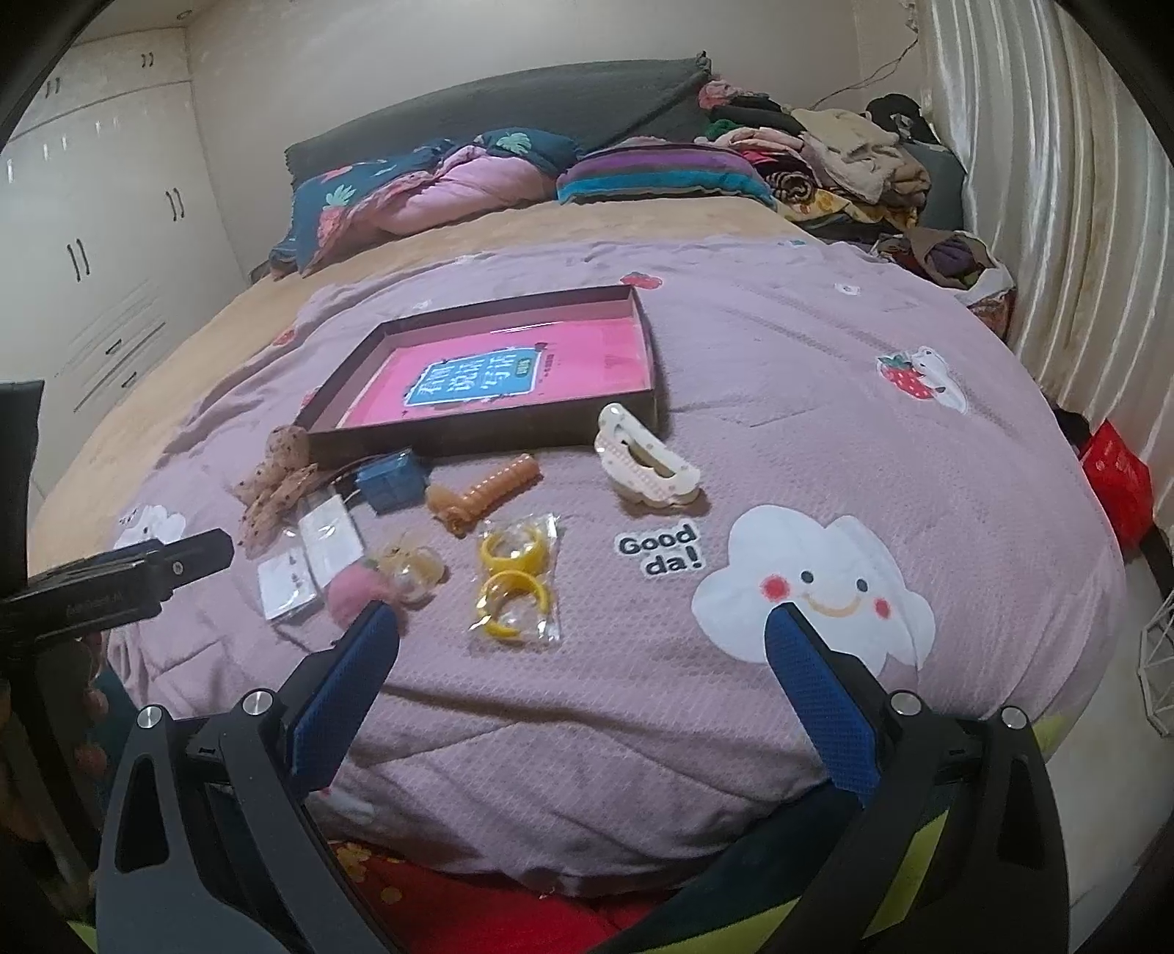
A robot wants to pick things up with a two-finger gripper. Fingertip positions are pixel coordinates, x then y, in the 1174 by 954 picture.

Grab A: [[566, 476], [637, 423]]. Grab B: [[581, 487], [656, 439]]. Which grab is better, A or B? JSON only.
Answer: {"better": "B", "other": "blocked"}

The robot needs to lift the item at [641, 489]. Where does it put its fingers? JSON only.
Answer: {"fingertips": [[575, 490], [705, 459]]}

